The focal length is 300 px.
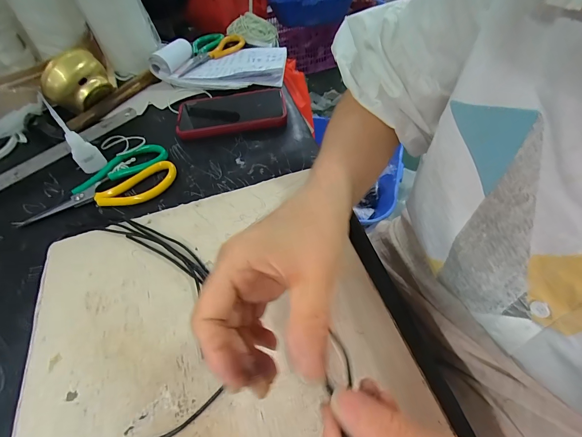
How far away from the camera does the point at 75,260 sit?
1.018 feet

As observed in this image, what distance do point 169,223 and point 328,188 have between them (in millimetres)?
205

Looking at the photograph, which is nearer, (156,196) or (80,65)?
(156,196)

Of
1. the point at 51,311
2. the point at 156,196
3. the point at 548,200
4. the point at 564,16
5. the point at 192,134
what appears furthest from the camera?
the point at 192,134

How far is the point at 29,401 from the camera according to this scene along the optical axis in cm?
22.9

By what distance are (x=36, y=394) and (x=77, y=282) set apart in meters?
0.10

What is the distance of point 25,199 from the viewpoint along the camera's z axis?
399 mm

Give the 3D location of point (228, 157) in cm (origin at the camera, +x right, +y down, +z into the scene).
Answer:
(-8.8, -8.5, 42.4)

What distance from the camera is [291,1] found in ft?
5.74

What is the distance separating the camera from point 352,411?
137mm

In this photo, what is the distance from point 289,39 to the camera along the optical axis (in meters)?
2.00

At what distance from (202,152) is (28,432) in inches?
13.28

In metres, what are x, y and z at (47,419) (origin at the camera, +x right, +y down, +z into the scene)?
(-0.180, 0.148, 0.223)

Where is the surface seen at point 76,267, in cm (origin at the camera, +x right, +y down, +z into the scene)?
(-21.7, 4.9, 30.5)

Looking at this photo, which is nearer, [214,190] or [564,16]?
[564,16]

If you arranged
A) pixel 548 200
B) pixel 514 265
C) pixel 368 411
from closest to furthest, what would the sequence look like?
pixel 368 411
pixel 548 200
pixel 514 265

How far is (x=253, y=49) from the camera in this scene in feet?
1.98

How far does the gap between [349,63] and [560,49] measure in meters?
0.17

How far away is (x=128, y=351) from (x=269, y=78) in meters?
0.46

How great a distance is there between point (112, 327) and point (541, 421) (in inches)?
15.85

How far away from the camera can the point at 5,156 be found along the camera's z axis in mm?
458

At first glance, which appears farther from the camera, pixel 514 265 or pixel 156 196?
pixel 156 196

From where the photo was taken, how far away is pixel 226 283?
163 millimetres
